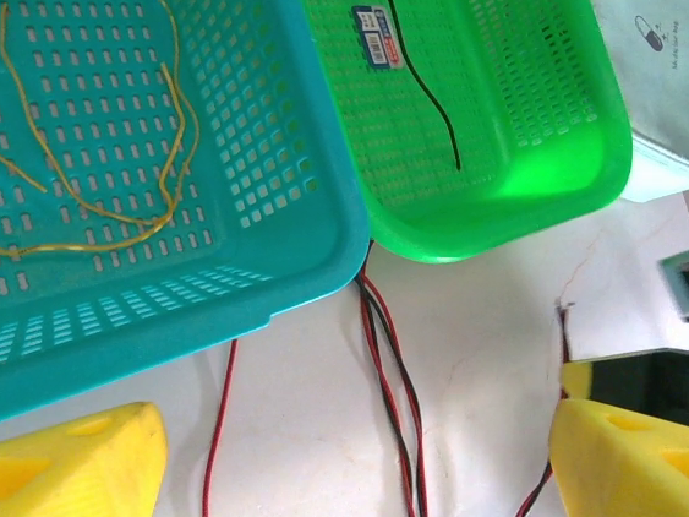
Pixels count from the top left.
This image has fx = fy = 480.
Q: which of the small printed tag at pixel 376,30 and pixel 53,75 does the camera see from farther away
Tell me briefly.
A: Probably the small printed tag at pixel 376,30.
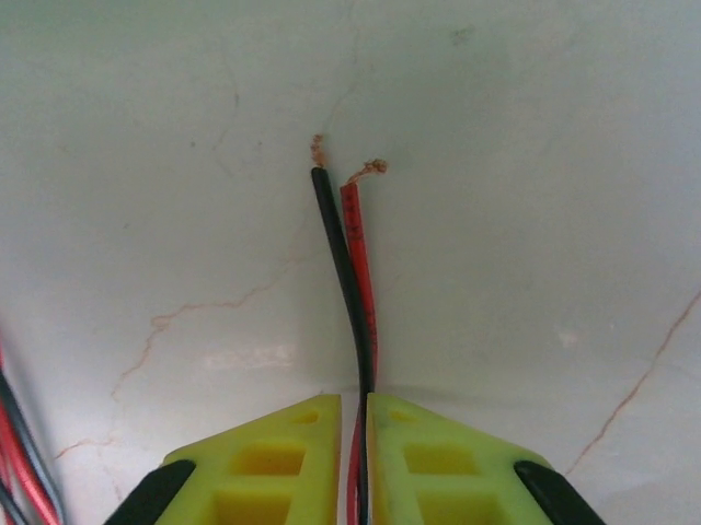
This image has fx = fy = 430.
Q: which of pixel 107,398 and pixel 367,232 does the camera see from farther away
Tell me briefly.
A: Probably pixel 107,398.
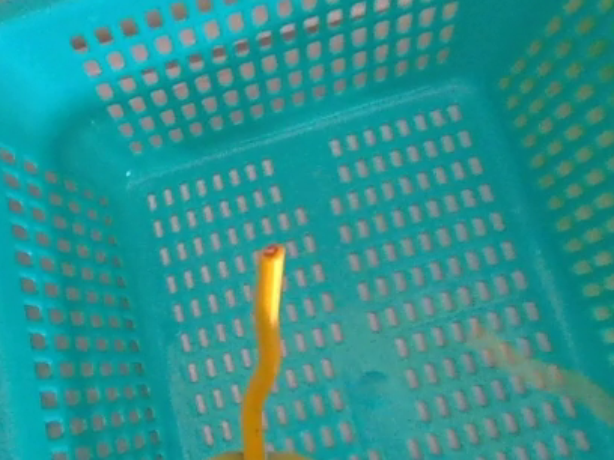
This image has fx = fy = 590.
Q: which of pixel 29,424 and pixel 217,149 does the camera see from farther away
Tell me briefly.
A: Probably pixel 217,149.
